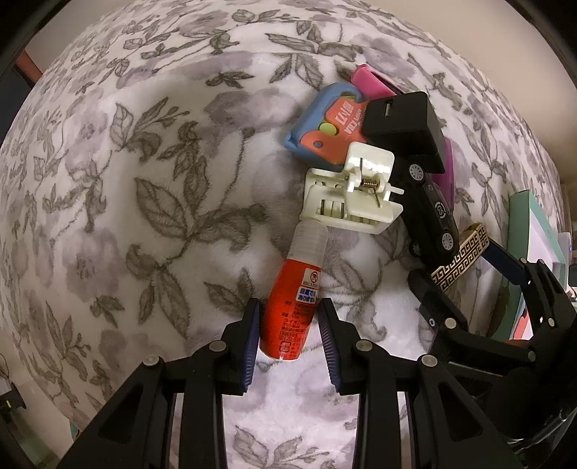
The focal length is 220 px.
Input: Please state where the small orange glue bottle is relative to the camera as three numbers (x, y, z) in inches, using axes x right, y down, z forward.
Output: (0.1, 1.1, 4.1)
